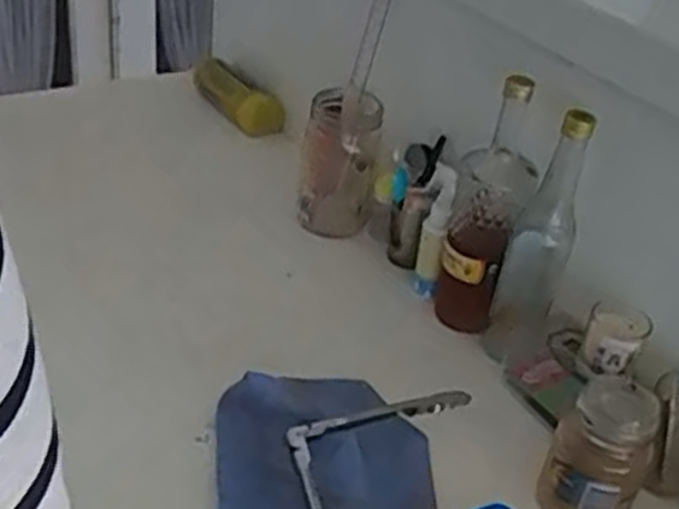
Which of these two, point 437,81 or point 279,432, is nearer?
point 279,432

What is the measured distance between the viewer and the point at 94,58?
6.894ft

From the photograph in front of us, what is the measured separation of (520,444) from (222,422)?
11.73 inches

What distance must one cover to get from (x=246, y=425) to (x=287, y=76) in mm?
590

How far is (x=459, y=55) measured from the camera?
947 millimetres

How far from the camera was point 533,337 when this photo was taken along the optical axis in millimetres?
892

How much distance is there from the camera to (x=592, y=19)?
76.4 cm

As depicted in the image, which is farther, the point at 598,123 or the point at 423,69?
the point at 423,69

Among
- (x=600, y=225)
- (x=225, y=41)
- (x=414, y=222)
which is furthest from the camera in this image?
(x=225, y=41)

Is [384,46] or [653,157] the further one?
[384,46]

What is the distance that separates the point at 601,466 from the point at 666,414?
0.271ft

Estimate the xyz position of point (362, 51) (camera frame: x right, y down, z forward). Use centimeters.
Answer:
(2.8, -24.2, 106.2)

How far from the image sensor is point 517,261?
0.899 metres

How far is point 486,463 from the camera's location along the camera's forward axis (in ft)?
2.815

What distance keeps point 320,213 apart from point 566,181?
0.339 meters

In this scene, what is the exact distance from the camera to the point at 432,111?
1.051 metres

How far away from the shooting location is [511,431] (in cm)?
88.6

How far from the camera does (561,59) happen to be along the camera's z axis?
0.790 metres

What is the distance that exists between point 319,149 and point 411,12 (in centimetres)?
19.6

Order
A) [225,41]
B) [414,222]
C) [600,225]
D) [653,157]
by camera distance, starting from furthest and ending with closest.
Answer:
[225,41] → [414,222] → [600,225] → [653,157]

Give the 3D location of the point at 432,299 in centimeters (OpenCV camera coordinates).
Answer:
(10.3, 4.9, 98.0)

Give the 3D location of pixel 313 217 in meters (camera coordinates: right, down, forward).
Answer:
(-0.032, -0.046, 1.091)

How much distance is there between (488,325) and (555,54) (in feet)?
0.969
